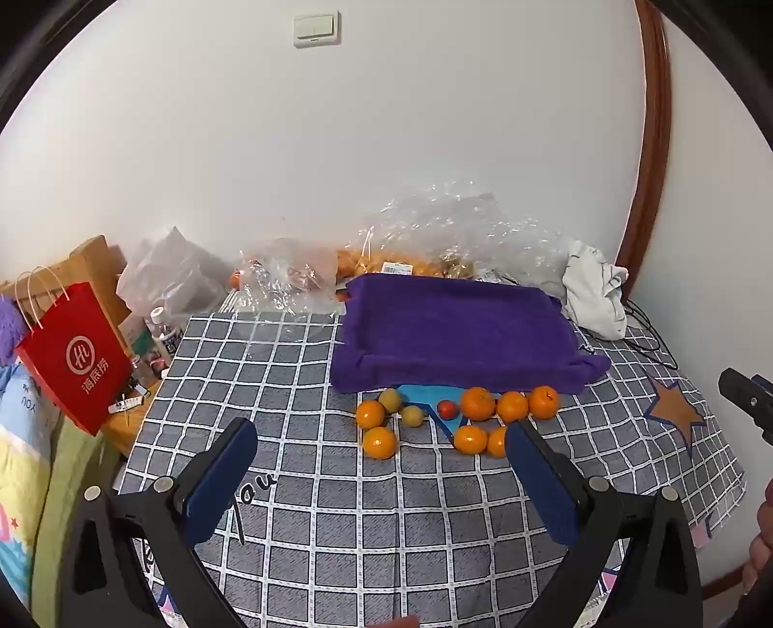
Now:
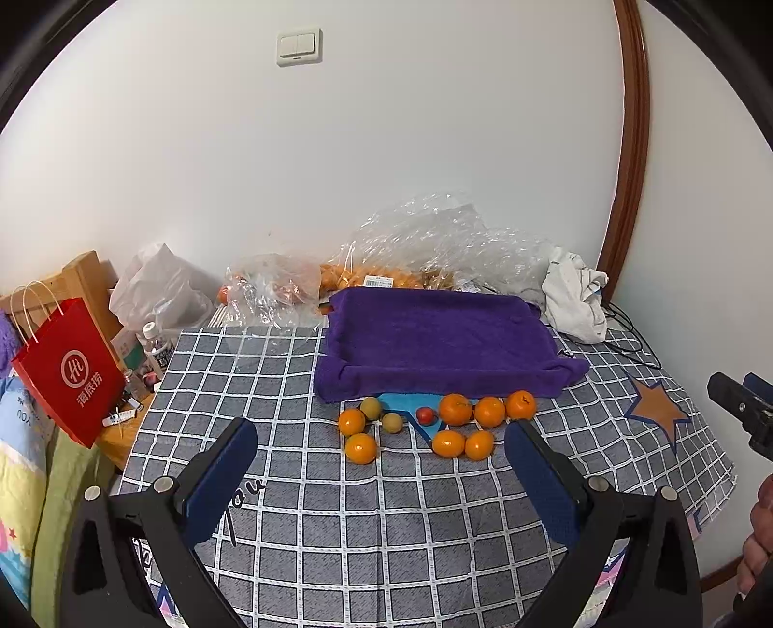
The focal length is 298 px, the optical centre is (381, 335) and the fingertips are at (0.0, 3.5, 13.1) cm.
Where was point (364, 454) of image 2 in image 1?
[383, 449]
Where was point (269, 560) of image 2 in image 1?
[280, 559]
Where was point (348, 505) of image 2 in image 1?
[365, 502]
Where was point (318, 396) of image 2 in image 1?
[334, 387]
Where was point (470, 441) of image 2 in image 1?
[493, 437]
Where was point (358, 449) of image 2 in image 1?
[376, 443]
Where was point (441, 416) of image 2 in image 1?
[463, 410]
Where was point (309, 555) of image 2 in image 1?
[323, 555]
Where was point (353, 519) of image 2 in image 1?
[370, 518]
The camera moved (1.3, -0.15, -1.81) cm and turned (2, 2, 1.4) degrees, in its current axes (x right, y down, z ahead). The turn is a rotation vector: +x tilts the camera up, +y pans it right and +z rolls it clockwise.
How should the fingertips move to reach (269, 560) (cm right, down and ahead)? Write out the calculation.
Same point in image 1: (280, 559)
Lens distortion: too large to triangulate
Depth ≈ 20.8 cm
Right of the camera ≈ -10.6 cm
Down from the camera ≈ 21.4 cm
Offset = (right, down, depth) - fingertips = (-10.6, 21.4, 20.8) - (0.0, 3.5, 13.1) = (-10.6, 17.9, 7.7) cm
Would closing now pinch that exact spot? no
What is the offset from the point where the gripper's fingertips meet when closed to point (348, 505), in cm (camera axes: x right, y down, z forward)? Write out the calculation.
Same point in image 1: (365, 502)
Lens distortion: too large to triangulate
Depth ≈ 26.1 cm
Right of the camera ≈ -3.3 cm
Down from the camera ≈ 16.9 cm
Offset = (right, down, depth) - fingertips = (-3.3, 16.9, 26.1) - (0.0, 3.5, 13.1) = (-3.3, 13.4, 13.0) cm
Would closing now pinch that exact spot? no
